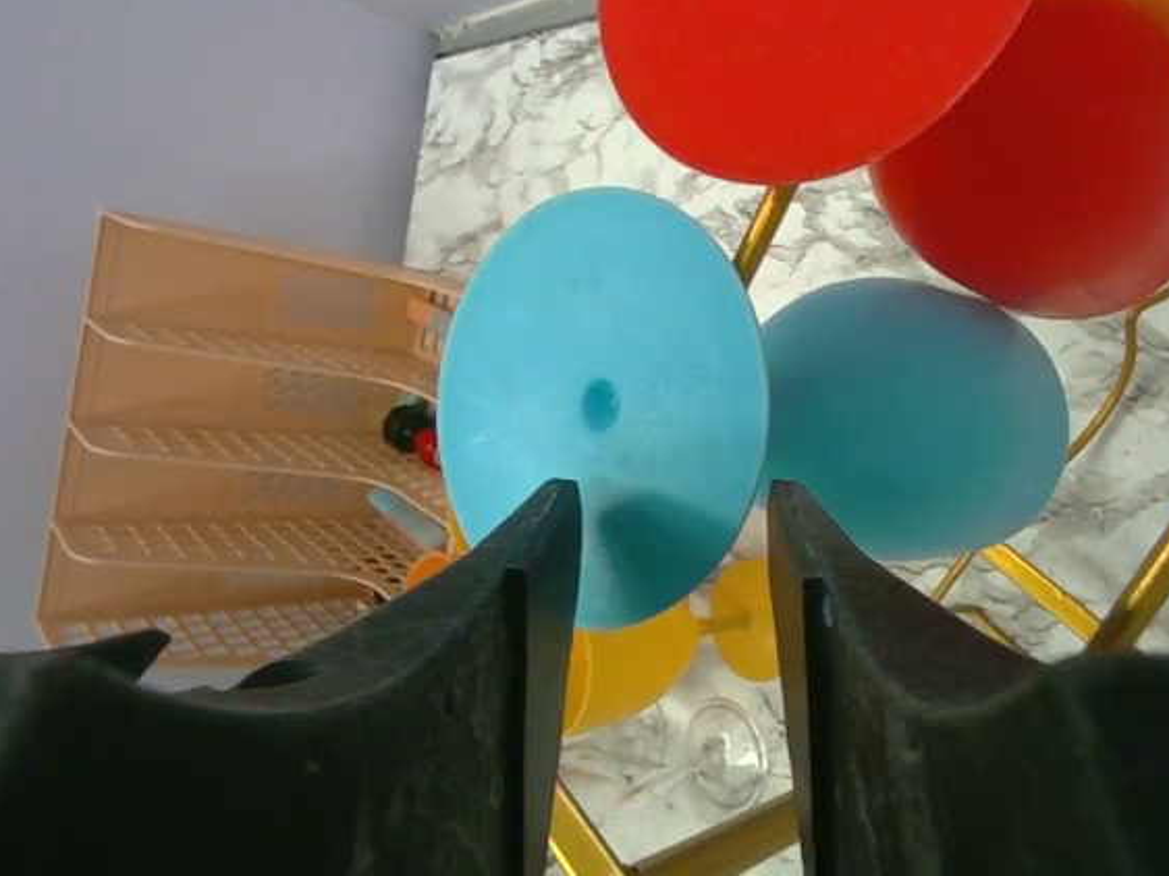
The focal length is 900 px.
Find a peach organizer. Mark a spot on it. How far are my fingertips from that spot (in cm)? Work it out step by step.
Where the fingertips would meet: pixel (679, 498), depth: about 14.9 cm
Peach organizer: pixel (256, 345), depth: about 72.6 cm
Ahead = object depth - fingertip depth = 72.6 - 14.9 = 57.7 cm
Right of the fingertips: about -36.3 cm
Down from the fingertips: about -5.0 cm
Straight-line distance = sqrt(ahead^2 + right^2 + down^2) = sqrt(57.7^2 + (-36.3)^2 + (-5.0)^2) = 68.4 cm
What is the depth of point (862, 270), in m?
0.530
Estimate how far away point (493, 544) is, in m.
0.111
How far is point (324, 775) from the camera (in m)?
0.052
